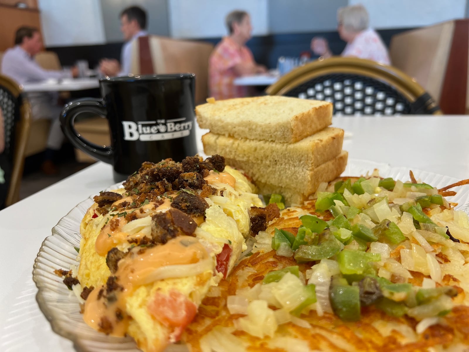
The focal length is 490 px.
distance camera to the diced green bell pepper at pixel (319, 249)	25.7 cm
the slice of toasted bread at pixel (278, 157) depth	35.3 cm
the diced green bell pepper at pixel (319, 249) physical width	1.2 cm
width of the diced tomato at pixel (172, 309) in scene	1.6 cm
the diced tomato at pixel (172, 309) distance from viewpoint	21.7 cm
